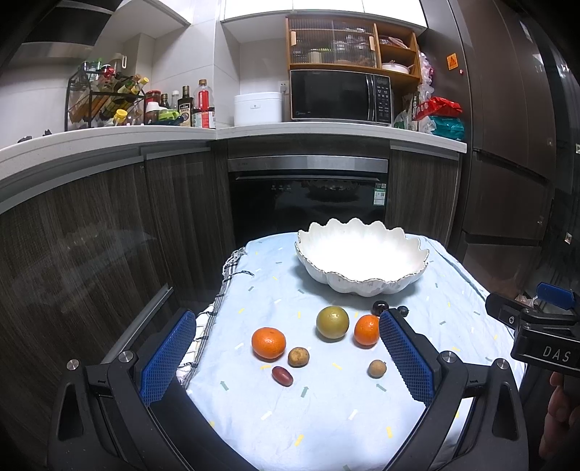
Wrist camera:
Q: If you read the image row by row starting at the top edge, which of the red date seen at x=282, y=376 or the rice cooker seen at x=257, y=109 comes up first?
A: the rice cooker
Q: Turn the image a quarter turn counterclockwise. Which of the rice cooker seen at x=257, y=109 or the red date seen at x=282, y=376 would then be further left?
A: the rice cooker
